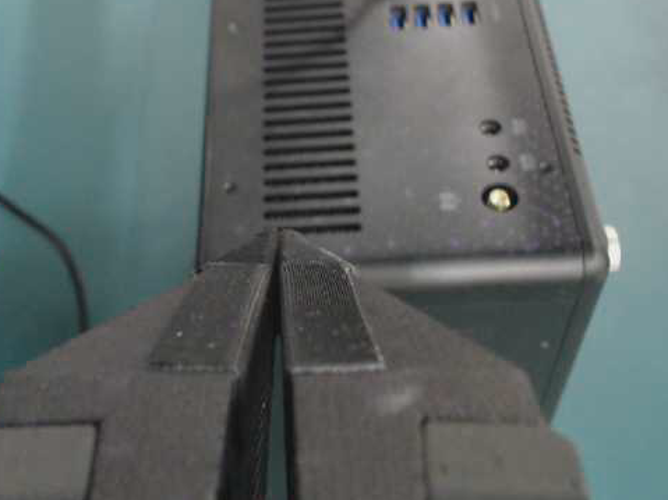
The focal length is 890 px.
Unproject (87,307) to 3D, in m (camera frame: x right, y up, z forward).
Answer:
(-0.133, -0.031, 0.473)

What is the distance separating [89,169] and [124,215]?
0.044 meters

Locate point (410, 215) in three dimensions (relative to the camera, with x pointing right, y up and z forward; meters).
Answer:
(0.023, 0.010, 0.262)

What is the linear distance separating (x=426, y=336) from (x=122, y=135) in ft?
1.545

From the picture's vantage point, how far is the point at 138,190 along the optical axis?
20.37 inches

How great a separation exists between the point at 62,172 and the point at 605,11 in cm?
36.8

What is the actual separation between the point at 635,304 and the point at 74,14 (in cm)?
41.3

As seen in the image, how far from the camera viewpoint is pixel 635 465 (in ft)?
1.369

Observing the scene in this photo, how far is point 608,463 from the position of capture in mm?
418

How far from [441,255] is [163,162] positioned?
12.19 inches

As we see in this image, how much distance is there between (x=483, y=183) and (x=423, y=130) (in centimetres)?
2.7

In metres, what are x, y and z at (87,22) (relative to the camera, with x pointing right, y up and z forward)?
(-0.170, 0.157, 0.602)

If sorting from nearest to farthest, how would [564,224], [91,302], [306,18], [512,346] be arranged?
[564,224] < [512,346] < [306,18] < [91,302]

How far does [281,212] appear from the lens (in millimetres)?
264

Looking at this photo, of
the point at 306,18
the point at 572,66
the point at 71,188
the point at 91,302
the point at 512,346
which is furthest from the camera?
the point at 572,66

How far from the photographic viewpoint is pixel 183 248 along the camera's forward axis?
0.494 m

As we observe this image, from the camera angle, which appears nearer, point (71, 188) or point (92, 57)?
point (71, 188)

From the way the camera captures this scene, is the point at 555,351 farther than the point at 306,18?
No

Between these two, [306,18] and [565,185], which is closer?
[565,185]

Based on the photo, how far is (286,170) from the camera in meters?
0.273

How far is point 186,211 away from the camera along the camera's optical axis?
1.666ft

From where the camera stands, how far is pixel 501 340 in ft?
0.919

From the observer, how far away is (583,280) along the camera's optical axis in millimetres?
256
